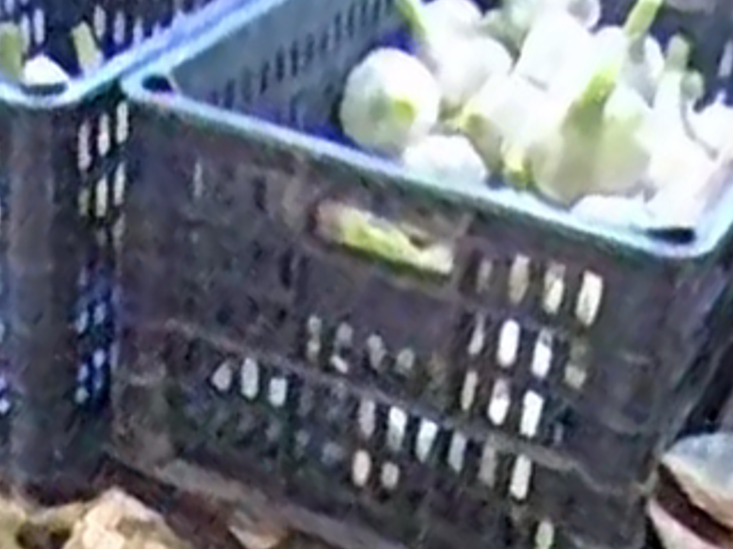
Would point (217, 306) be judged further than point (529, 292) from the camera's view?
Yes

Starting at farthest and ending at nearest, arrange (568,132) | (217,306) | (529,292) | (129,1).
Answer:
(129,1), (568,132), (217,306), (529,292)

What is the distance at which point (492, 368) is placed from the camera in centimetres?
84.1

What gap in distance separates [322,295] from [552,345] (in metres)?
0.123

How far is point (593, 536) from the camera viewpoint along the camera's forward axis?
0.870 metres

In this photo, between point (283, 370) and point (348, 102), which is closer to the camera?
point (283, 370)

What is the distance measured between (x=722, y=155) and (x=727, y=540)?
0.295 meters

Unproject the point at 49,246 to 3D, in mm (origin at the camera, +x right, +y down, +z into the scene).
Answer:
(-163, -14, 886)

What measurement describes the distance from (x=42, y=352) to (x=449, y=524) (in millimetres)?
234

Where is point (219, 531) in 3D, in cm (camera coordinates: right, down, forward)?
(-8.1, 14.3, 95.6)

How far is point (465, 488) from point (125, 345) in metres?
0.199

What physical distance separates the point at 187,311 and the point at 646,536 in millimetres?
261

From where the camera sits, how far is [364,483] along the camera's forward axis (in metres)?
0.913

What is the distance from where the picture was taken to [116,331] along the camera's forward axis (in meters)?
0.928

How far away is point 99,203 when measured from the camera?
89.9cm

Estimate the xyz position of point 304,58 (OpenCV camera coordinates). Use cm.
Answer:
(-3.6, -12.4, 100.8)

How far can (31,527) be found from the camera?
37.64 inches

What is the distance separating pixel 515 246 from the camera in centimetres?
79.4

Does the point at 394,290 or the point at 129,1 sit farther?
the point at 129,1

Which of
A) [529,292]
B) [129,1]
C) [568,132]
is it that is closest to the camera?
[529,292]

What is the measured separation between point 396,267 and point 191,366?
0.146 m

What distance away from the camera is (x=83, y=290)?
912 millimetres

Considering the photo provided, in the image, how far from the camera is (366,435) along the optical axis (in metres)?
0.898
